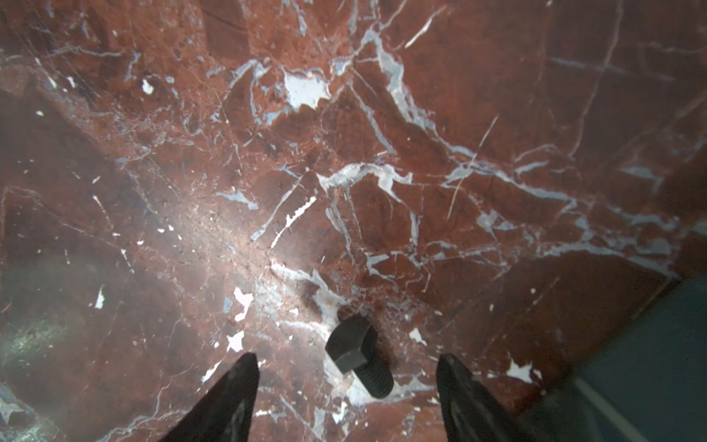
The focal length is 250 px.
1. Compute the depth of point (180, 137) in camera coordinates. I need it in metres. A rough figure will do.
0.12 m
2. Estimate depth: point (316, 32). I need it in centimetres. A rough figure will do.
11 cm
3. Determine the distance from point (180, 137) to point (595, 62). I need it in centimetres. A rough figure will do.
18 cm
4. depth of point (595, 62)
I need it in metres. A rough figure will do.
0.10 m
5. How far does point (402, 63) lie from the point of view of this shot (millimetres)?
104 mm
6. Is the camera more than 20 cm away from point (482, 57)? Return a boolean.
False
